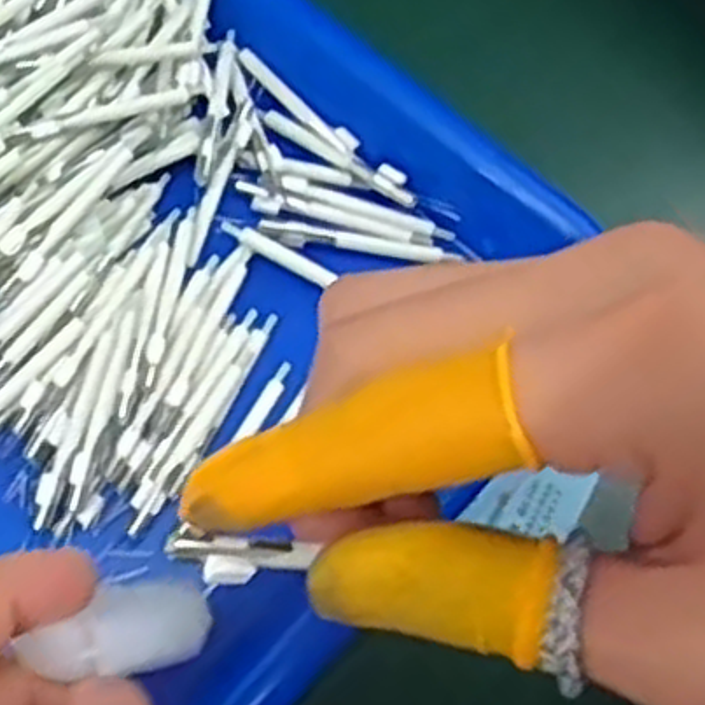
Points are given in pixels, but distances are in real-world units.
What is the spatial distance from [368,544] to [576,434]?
43mm

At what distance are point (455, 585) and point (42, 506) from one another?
0.431ft

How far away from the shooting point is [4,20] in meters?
0.328

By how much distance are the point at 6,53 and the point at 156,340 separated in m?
0.097

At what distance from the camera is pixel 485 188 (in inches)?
13.37

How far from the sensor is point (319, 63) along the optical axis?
34.8 cm

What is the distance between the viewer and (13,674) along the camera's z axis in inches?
8.18

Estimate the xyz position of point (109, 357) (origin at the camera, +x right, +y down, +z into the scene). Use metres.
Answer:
(-0.064, 0.001, 0.294)

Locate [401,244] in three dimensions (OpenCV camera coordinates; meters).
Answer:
(0.014, -0.032, 0.342)

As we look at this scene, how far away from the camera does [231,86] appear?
0.350 metres

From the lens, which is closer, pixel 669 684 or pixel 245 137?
pixel 669 684

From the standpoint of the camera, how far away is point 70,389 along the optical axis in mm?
293

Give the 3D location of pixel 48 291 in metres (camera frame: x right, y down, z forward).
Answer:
(-0.080, -0.016, 0.293)

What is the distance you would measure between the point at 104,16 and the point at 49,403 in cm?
12.3

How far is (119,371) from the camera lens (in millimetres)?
296

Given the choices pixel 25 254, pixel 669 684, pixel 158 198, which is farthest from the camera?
pixel 158 198

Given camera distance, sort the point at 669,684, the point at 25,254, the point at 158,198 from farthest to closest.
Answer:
1. the point at 158,198
2. the point at 25,254
3. the point at 669,684

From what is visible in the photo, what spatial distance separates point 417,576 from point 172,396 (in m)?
0.123

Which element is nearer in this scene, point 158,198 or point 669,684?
point 669,684

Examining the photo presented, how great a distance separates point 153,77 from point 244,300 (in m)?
0.076

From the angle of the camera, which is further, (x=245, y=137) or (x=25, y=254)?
(x=245, y=137)

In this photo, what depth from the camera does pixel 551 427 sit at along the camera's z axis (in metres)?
0.177

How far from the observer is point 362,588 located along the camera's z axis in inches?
7.85
